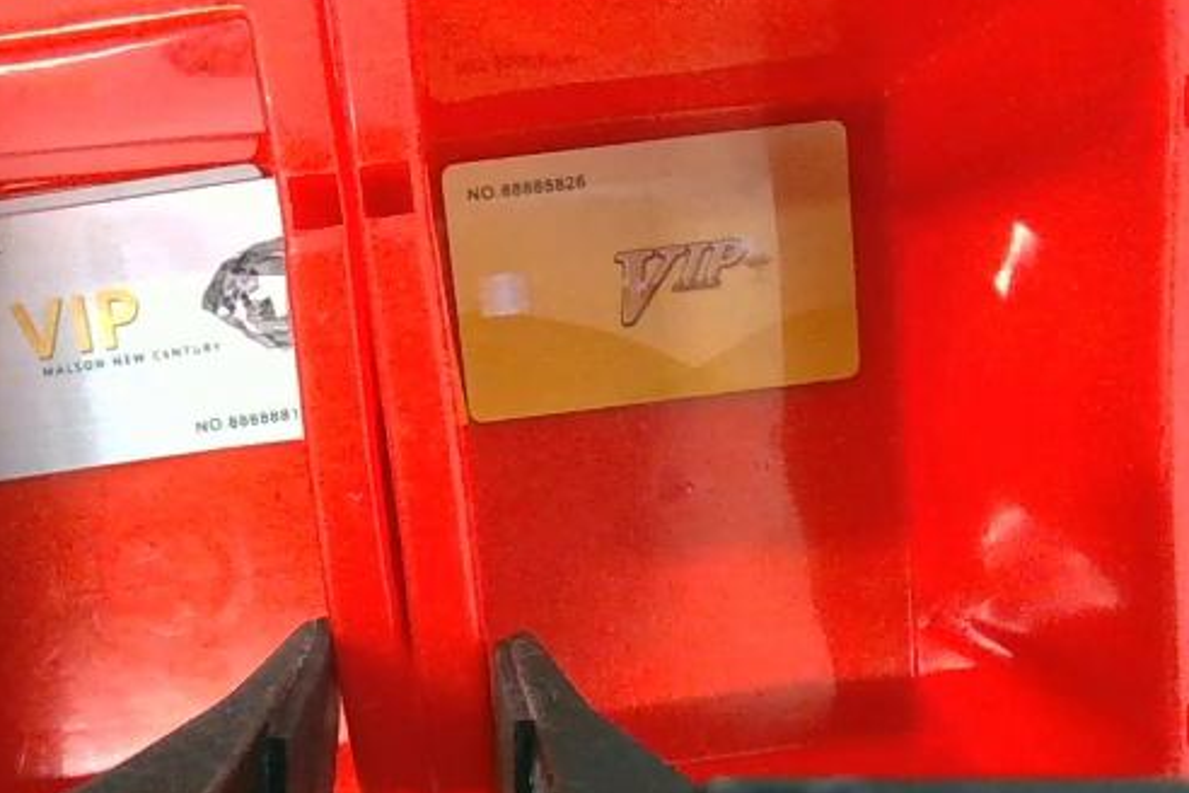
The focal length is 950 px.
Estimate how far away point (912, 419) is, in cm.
20.0
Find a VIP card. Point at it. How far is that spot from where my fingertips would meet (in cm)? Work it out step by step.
Where the fingertips would meet: pixel (438, 642), depth ~ 14.9 cm
VIP card: pixel (668, 269), depth ~ 19.4 cm
Ahead = object depth - fingertip depth = 19.4 - 14.9 = 4.5 cm
Right of the fingertips ~ 4.6 cm
Down from the fingertips ~ -7.1 cm
Distance = sqrt(ahead**2 + right**2 + down**2) = sqrt(4.5**2 + 4.6**2 + (-7.1)**2) = 9.6 cm
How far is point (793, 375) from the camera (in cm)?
20.0
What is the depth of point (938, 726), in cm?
20.8
